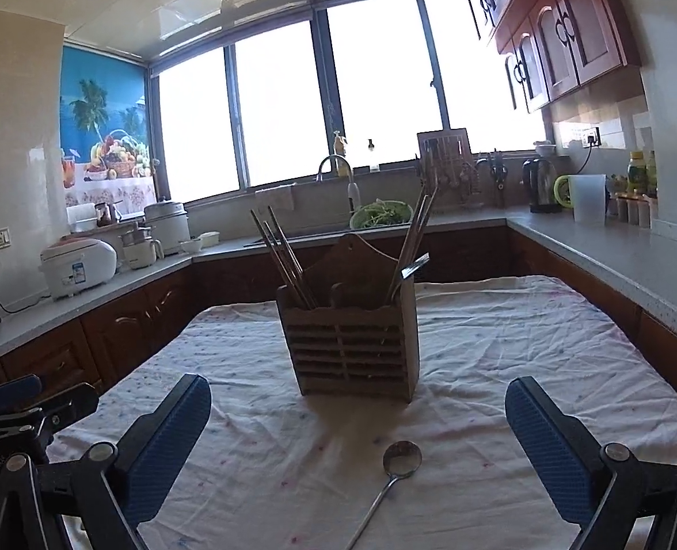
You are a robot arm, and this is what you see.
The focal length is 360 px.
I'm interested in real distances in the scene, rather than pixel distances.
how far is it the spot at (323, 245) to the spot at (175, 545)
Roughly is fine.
about 130 centimeters
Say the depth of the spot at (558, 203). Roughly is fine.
about 122 centimeters
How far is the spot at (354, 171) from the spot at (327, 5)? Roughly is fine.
about 117 centimeters
